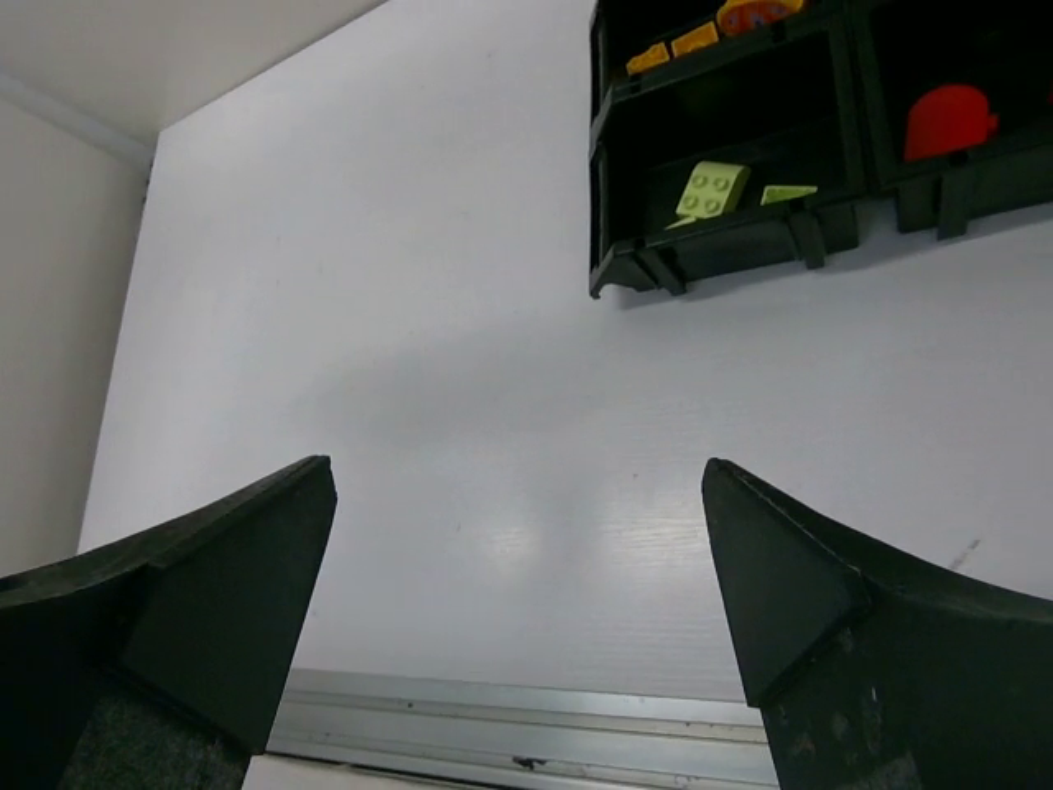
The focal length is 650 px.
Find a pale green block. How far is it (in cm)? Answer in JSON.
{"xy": [714, 188], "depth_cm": 42.6}
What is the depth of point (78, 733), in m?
0.069
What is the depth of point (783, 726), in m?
0.100
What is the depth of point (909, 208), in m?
0.349
